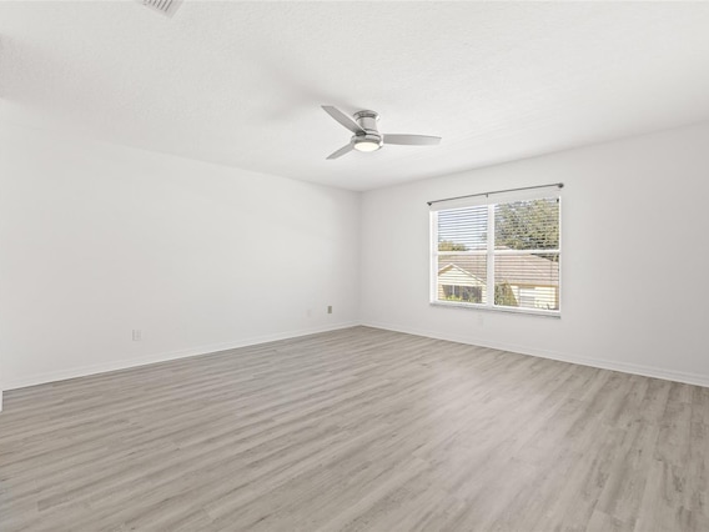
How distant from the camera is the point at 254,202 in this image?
5404 mm

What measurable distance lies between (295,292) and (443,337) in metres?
2.55

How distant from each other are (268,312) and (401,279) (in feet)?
7.64

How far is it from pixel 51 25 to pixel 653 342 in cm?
567

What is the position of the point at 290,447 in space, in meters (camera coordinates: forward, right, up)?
(2.33, -0.42, -1.20)

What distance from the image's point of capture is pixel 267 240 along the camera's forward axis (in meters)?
5.57

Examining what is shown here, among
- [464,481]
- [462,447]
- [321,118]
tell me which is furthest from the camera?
[321,118]

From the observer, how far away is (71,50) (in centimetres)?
240

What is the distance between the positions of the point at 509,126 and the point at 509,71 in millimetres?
1092

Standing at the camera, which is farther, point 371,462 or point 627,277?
point 627,277

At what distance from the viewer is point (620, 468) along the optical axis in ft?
6.47

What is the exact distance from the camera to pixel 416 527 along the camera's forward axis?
5.17 ft

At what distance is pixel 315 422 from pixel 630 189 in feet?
13.4

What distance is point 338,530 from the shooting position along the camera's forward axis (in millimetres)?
1586

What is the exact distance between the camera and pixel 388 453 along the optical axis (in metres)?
2.21

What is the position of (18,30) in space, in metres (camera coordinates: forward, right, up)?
(2.21, -2.02, 1.42)

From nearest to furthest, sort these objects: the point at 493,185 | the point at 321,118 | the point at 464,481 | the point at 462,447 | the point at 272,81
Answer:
1. the point at 464,481
2. the point at 462,447
3. the point at 272,81
4. the point at 321,118
5. the point at 493,185

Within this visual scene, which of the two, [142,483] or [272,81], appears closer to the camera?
[142,483]

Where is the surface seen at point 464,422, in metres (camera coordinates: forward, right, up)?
(2.61, 0.85, -1.19)

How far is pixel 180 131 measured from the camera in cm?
377

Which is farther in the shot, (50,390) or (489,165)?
(489,165)

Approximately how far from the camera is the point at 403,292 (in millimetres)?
6138

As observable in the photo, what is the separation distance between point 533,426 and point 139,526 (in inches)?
97.6
